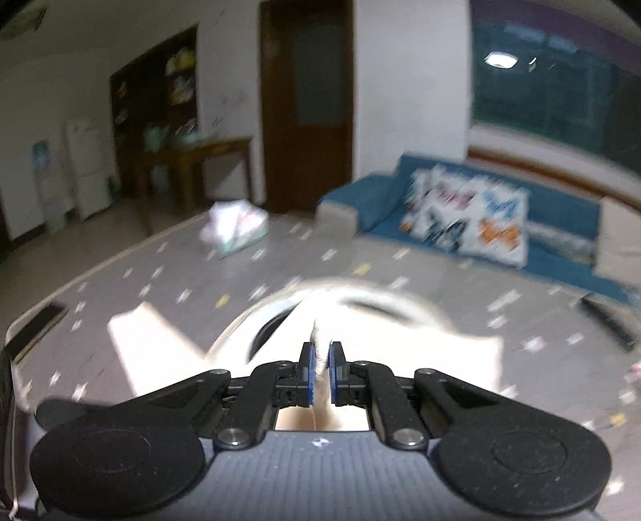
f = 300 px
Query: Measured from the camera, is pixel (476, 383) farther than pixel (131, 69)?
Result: No.
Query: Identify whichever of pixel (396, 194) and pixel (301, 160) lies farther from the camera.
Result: It's pixel (301, 160).
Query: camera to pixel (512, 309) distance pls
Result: 41.4 centimeters or so.
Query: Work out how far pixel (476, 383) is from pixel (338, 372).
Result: About 26.7 centimeters.
